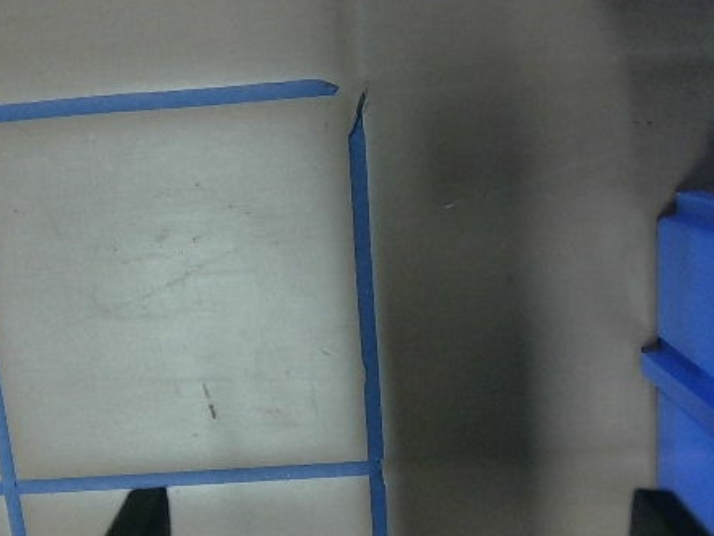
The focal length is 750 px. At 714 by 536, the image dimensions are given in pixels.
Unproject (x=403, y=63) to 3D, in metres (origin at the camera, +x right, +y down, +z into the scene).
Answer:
(0.027, -0.117, 0.429)

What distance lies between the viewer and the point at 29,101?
433mm

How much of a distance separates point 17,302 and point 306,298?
0.593 ft

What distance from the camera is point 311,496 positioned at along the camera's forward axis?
0.485 metres

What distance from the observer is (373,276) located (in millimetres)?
455

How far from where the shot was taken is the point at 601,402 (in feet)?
1.546

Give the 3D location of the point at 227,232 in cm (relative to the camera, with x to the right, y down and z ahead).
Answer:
(-7.8, -2.1, 44.9)

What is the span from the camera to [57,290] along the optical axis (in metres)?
0.456

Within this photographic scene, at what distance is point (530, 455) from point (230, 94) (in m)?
0.289

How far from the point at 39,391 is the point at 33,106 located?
0.178 metres

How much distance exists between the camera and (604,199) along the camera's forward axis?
445 mm

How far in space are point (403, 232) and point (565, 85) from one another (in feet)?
0.407

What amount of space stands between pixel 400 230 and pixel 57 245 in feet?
0.686

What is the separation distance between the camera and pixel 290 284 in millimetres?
456

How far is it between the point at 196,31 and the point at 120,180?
9.8 cm

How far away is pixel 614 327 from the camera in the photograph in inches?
18.16

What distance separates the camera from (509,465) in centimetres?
48.0

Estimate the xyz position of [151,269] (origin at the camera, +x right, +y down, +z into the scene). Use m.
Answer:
(-0.126, 0.001, 0.454)
